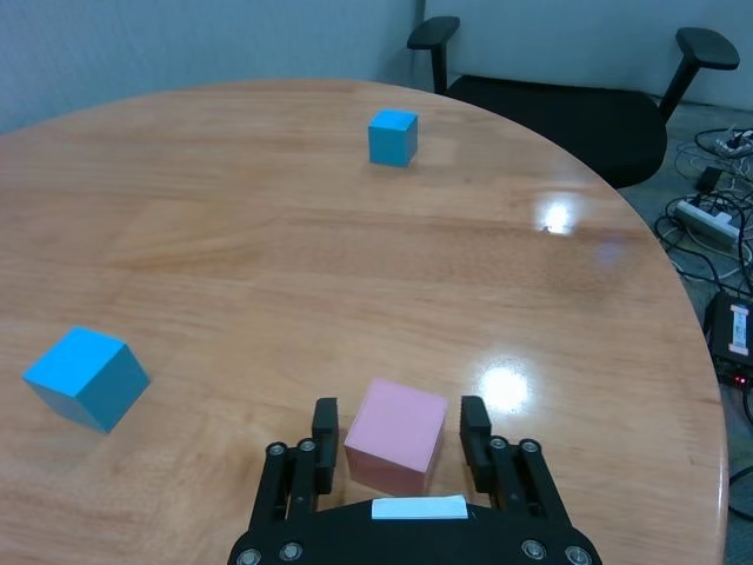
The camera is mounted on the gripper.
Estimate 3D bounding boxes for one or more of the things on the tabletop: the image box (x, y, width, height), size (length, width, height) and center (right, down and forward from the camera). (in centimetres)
1. pink cube: [345, 379, 102, 117]; [3.0, 3.0, 3.3]; [0.9, 6.2, 17.4] cm
2. blue cube: [25, 327, 124, 106]; [3.1, 3.1, 3.1]; [-12.6, 4.5, 20.2] cm

